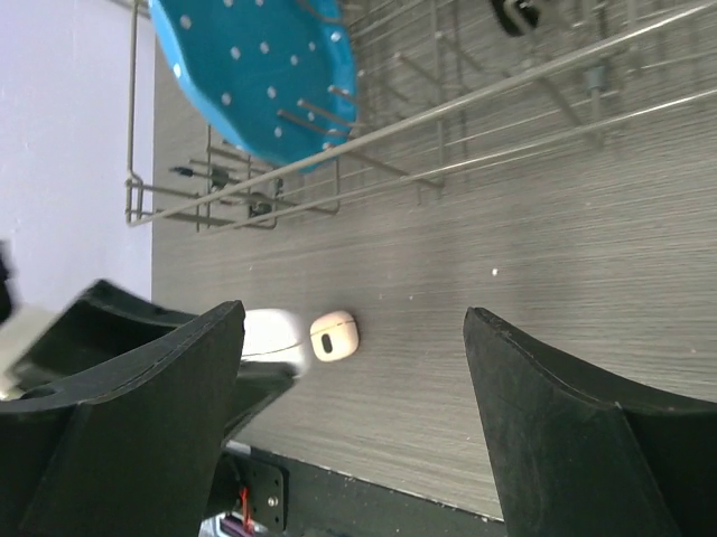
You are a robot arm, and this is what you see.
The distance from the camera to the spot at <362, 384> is 16.5 in.
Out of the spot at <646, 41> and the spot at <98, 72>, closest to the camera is the spot at <646, 41>.
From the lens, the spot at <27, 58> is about 25.9 in away.
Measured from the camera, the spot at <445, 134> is 14.7 in away.
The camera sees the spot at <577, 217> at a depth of 11.9 in.
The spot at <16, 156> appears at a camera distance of 25.2 in.
